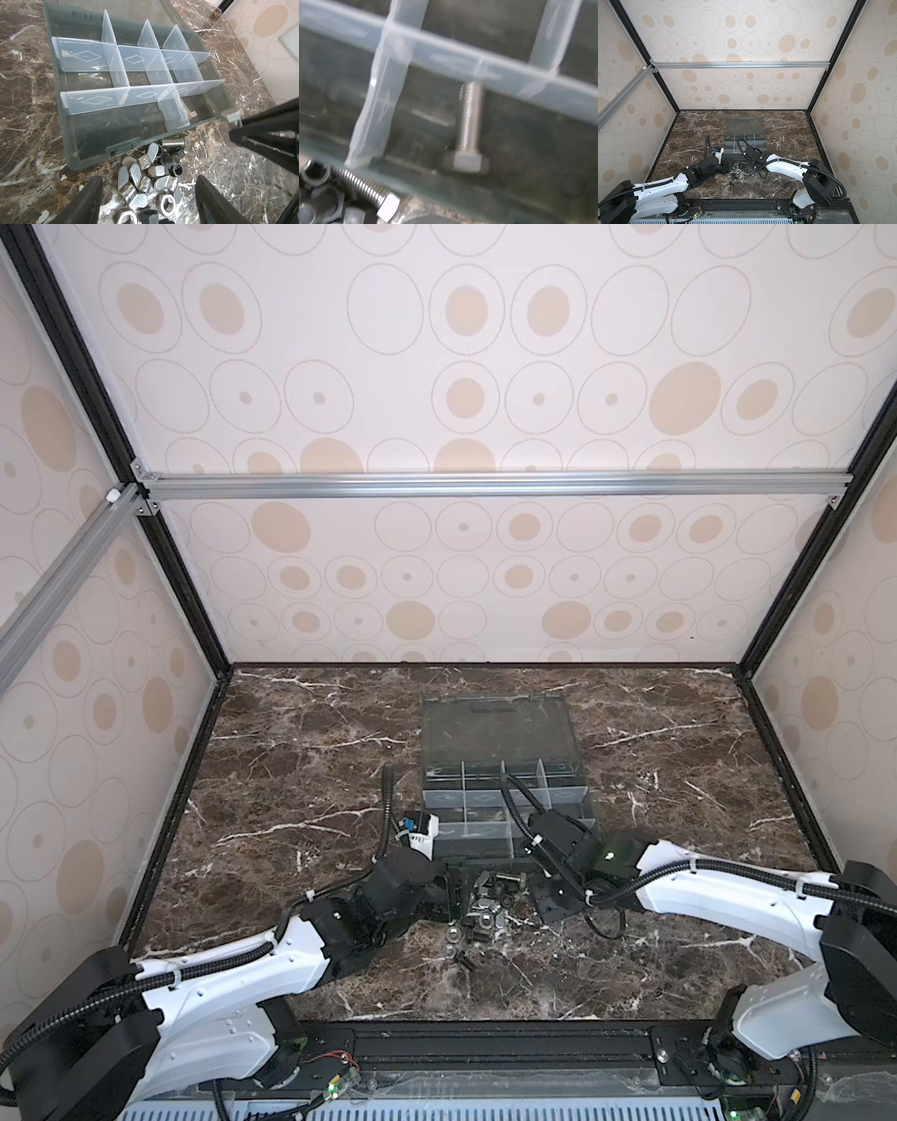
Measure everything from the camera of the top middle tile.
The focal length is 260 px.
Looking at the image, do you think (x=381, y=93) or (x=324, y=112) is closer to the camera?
(x=381, y=93)

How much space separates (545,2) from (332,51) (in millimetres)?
138

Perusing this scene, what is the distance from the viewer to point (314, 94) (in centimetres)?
17.6

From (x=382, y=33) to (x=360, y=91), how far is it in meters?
0.066

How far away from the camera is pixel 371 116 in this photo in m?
0.125

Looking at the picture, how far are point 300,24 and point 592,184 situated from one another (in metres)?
0.211

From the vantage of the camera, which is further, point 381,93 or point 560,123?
point 560,123

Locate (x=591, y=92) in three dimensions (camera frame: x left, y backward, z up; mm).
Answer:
(-58, -116, 7)

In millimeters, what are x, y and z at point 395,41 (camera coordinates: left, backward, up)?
(25, -126, 30)

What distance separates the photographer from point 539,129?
170mm

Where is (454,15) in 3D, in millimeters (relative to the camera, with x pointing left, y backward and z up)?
(-3, -178, 56)

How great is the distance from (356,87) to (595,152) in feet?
0.512

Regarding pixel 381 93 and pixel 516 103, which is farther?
pixel 516 103

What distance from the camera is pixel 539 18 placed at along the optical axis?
17.6 centimetres

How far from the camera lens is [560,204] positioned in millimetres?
165

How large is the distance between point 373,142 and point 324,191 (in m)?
0.055

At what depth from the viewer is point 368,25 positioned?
12.5 centimetres

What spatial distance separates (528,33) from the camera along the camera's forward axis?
17.5cm

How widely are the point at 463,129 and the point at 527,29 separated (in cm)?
7.2

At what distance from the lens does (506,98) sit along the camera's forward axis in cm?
17.2

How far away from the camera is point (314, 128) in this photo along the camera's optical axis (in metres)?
0.174
